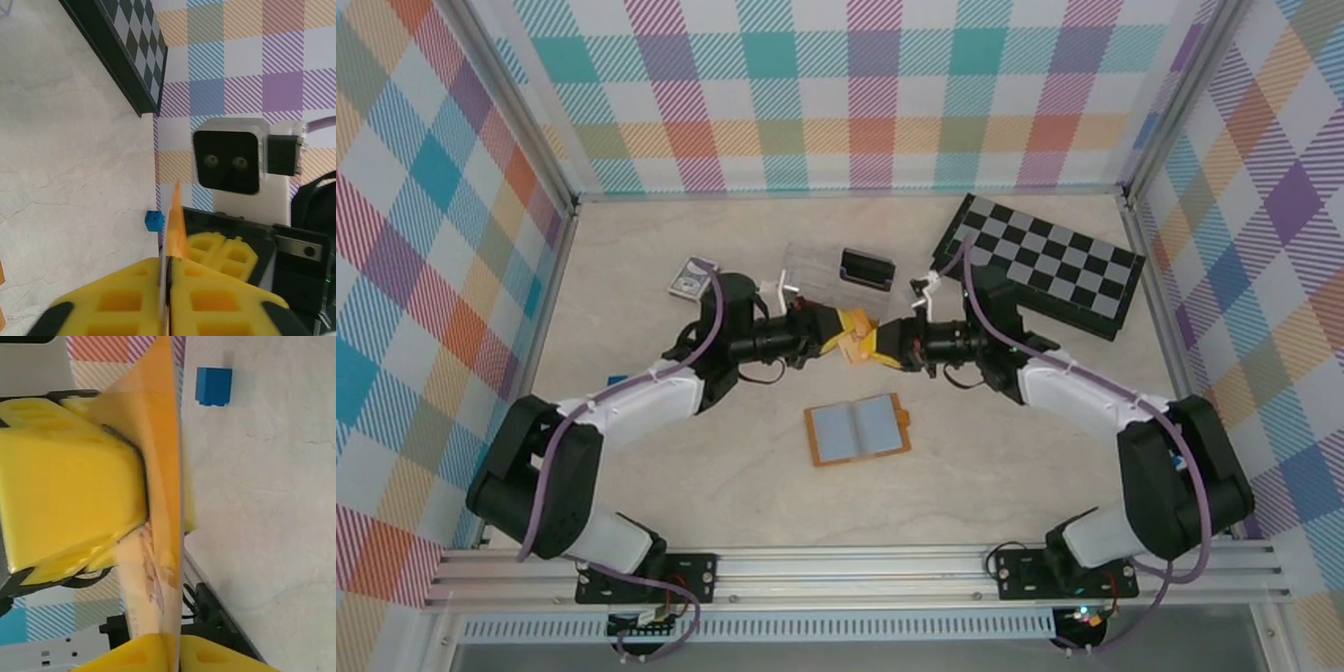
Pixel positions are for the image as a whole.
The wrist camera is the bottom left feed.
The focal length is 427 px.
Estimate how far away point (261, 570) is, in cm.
43.7
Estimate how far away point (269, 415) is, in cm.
41.1
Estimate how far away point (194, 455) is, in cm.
61.6
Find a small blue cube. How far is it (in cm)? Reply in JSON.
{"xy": [213, 385], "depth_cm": 48.7}
